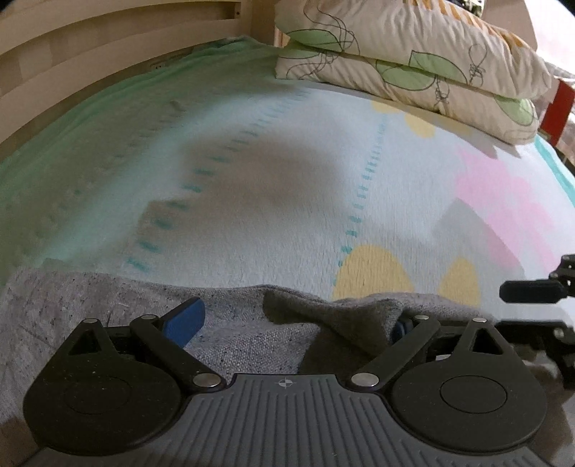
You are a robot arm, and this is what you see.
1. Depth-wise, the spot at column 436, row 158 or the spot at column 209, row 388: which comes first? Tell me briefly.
The spot at column 209, row 388, by the look of it.
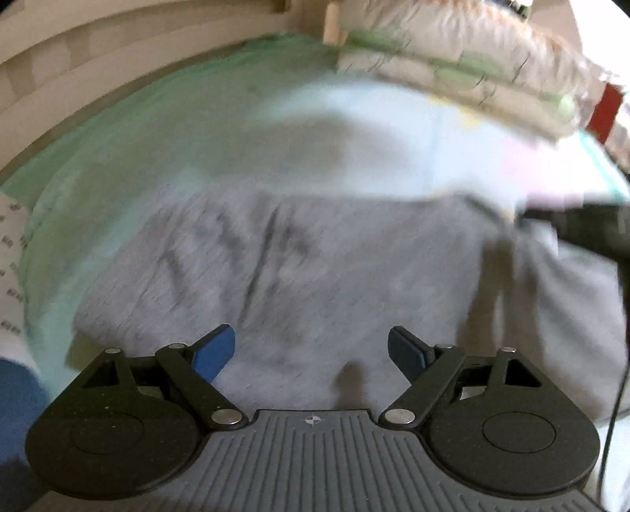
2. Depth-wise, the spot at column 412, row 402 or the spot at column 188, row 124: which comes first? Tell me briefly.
The spot at column 412, row 402, by the look of it.
